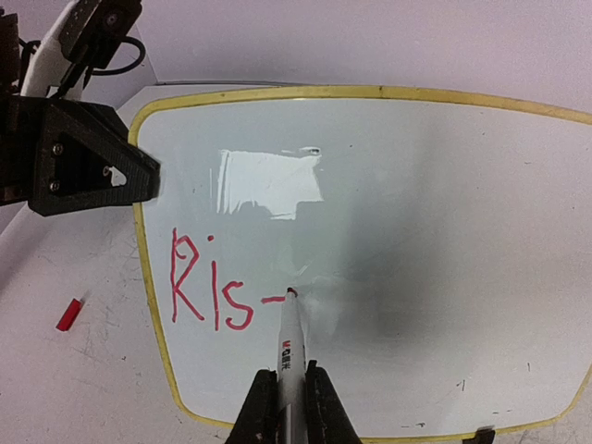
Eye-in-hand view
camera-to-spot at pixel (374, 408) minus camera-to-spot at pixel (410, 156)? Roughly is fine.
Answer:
37 millimeters
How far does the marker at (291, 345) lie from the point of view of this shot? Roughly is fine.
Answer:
103 millimeters
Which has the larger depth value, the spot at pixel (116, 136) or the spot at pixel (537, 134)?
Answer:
the spot at pixel (116, 136)
